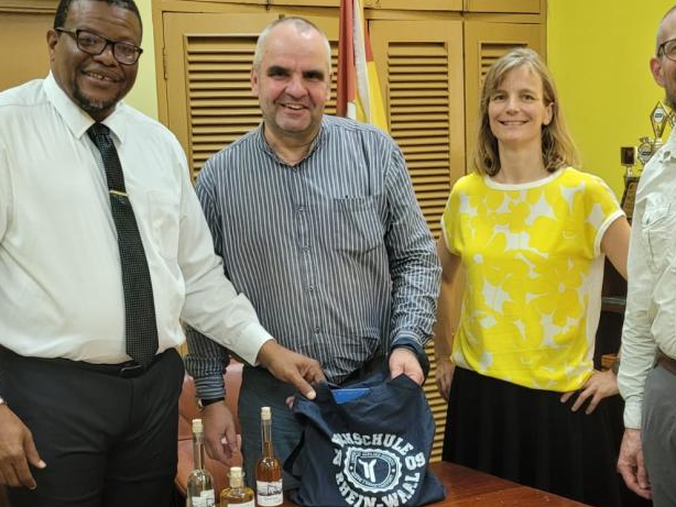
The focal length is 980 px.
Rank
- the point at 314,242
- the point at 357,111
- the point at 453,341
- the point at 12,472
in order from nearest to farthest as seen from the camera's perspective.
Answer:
the point at 12,472 → the point at 314,242 → the point at 453,341 → the point at 357,111

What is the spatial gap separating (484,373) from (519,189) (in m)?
0.46

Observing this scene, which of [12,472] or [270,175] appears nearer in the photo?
[12,472]

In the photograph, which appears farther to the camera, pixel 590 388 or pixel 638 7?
pixel 638 7

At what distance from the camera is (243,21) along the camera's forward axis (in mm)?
3916

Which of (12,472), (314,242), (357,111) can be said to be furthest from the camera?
(357,111)

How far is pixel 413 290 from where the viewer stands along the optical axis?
2262 mm

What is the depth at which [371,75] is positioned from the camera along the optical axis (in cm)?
382

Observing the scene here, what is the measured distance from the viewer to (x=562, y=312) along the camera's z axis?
7.73 ft

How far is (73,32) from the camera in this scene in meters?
1.92

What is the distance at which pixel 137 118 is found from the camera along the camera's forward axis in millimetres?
2101

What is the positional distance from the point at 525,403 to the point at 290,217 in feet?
2.44

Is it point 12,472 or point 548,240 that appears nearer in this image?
point 12,472

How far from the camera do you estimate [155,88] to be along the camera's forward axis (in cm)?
384

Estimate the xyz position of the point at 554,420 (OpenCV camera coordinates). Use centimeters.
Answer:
(53, 41, 237)

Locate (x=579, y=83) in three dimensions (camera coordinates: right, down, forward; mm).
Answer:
(1074, -757, 4404)

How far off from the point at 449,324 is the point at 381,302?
49cm

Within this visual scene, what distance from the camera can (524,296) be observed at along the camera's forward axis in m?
2.36

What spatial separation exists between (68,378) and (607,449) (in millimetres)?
1332

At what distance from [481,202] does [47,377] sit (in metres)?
1.17

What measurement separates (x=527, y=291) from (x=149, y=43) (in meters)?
2.08

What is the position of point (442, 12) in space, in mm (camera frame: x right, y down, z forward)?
(450, -1040, 4307)

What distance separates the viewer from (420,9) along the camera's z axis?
167 inches
